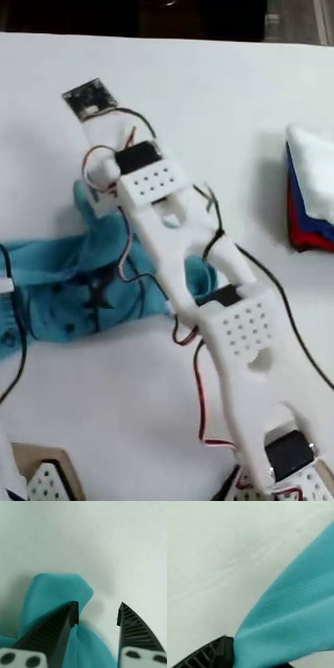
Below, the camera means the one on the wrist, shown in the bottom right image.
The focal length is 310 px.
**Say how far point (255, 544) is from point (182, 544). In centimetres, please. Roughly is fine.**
Approximately 8 cm.

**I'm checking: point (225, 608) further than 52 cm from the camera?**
No.

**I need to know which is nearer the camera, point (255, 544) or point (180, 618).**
Point (255, 544), by the look of it.

